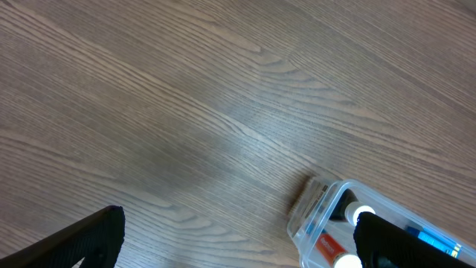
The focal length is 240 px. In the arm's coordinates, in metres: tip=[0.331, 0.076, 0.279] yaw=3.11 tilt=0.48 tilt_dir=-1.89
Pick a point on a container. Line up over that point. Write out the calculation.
Container: at (311, 212)
Going straight down, the gripper lands at: (211, 155)
Error right in the picture ~ 0.136 m
Error up in the picture ~ -0.075 m
Picture right, in the arm's axes = (cos(yaw), sin(yaw)) = (cos(3.11), sin(3.11)) = (-1.000, 0.032)
Picture up, in the arm's axes = (-sin(yaw), cos(yaw)) = (-0.032, -1.000)
Move = error right * picture right + error up * picture up = 0.136 * (-1.000, 0.032) + (-0.075) * (-0.032, -1.000) = (-0.134, 0.079) m
Target = tip + move = (0.331, 0.076) + (-0.134, 0.079) = (0.197, 0.155) m
Length of the move = sqrt((-0.134)**2 + 0.079**2) = 0.156 m
Already lined up (within 0.02 m)? 0.156 >= 0.02, so no
